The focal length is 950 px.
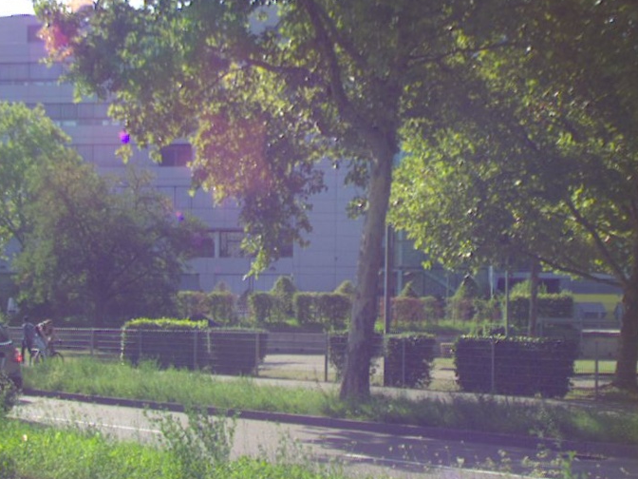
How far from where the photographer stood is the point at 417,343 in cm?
2489

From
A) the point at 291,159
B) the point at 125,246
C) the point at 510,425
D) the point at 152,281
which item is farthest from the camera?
the point at 152,281

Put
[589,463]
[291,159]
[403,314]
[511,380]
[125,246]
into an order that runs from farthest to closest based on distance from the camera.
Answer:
[403,314]
[125,246]
[511,380]
[291,159]
[589,463]

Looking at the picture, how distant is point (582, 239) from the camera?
97.0 feet

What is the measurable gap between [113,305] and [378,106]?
103 ft

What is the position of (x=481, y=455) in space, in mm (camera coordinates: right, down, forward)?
(1954, 2563, 11625)

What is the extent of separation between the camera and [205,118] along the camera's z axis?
69.0 feet

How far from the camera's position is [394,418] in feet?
46.8

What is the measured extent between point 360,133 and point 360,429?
7.30 metres

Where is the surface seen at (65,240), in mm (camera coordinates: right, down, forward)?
(-11875, 43, 43281)

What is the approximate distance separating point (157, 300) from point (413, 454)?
148 ft

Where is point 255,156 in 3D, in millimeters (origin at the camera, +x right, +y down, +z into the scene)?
(-1318, -1627, 19336)

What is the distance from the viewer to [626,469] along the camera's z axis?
10.9 metres

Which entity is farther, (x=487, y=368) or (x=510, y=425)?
(x=487, y=368)

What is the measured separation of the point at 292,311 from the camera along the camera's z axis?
51.2 metres

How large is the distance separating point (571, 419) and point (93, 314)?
116 feet

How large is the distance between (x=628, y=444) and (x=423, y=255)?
44.0 ft

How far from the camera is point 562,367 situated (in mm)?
22693

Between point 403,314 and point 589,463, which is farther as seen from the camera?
point 403,314

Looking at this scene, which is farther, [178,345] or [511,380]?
[178,345]

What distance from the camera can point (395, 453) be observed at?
11.5 m

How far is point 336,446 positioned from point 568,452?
3057 millimetres

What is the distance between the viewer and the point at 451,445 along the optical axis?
512 inches
